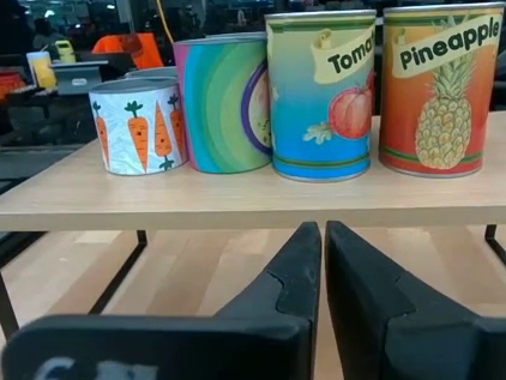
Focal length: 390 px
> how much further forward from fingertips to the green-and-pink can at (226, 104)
150 millimeters.
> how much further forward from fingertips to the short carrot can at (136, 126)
155 millimeters.
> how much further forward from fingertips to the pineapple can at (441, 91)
123 millimeters.
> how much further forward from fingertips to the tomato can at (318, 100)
130 millimeters.
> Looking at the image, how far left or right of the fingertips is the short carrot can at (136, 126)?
108 millimeters to the left.
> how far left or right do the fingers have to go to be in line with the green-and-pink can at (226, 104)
47 millimeters to the left.
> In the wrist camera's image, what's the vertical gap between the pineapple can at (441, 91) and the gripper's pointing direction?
22 millimeters up.
